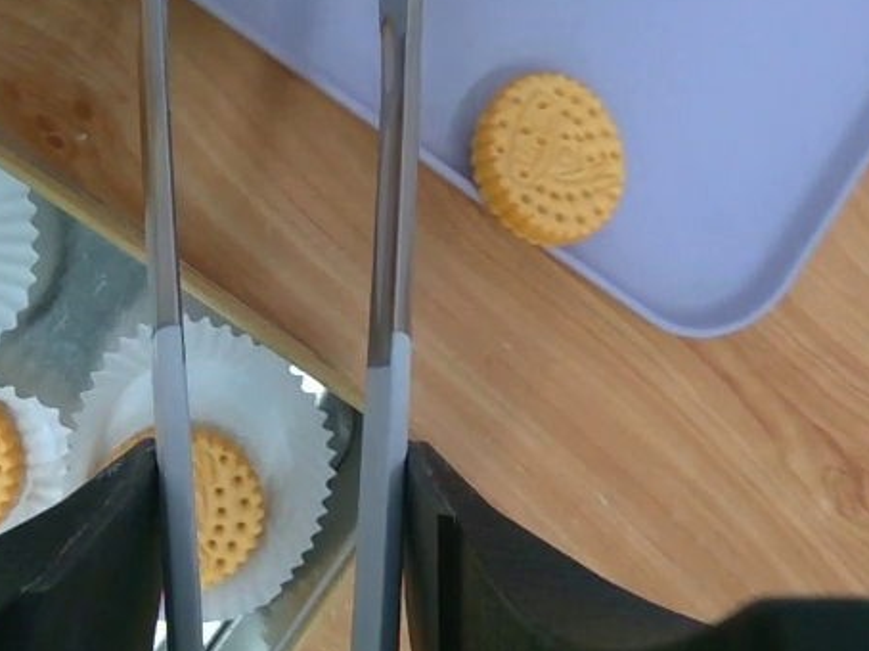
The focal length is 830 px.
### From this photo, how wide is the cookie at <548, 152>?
about 4.6 centimetres

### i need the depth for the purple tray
about 24.8 centimetres

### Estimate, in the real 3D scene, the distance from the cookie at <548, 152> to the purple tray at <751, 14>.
about 8.6 centimetres

